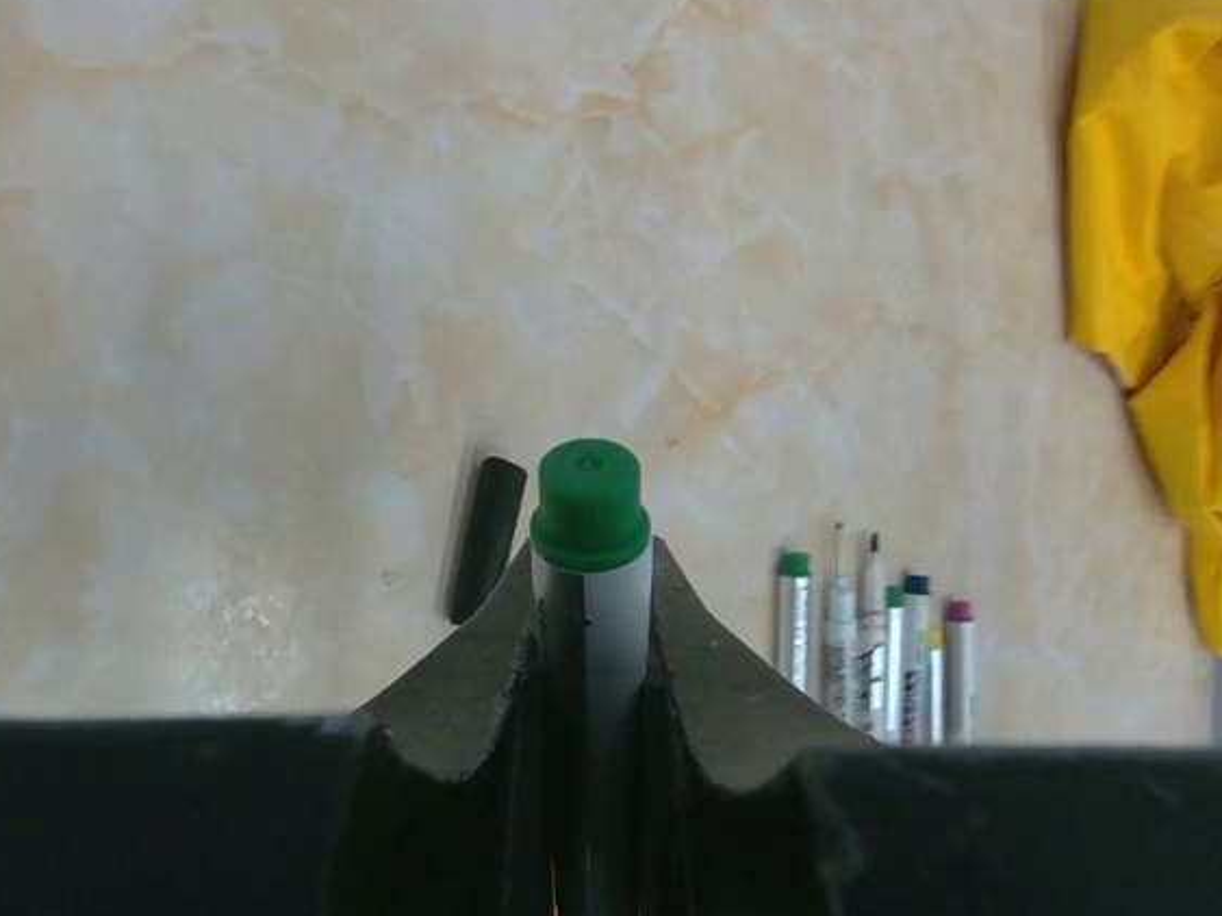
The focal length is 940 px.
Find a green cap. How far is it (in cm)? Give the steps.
Position in the image: (591, 524)
Edge pixels: (590, 439), (590, 571)
Span in the image = 571 − 439 = 132 px
Actual span ≈ 1.5 cm
Depth = focal length × actual span ÷ span in the image = 940 × 1.5 ÷ 132 = 10.7 cm
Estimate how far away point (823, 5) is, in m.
0.341
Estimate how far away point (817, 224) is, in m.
0.337
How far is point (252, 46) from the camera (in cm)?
20.0
